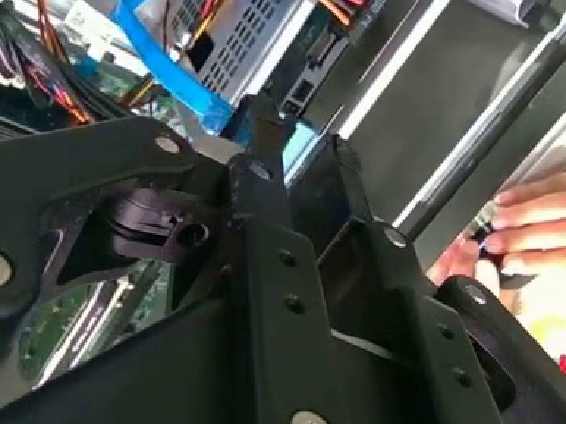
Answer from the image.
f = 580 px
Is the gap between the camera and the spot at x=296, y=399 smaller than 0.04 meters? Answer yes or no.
No
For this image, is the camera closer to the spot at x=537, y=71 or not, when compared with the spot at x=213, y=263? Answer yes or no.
No
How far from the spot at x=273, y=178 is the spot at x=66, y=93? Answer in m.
0.175 meters
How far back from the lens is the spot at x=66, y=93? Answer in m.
0.257 meters
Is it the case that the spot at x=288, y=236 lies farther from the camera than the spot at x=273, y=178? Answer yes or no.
No
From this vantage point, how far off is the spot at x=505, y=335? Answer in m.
0.110 meters
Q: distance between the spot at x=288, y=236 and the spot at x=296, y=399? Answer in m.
0.034 meters
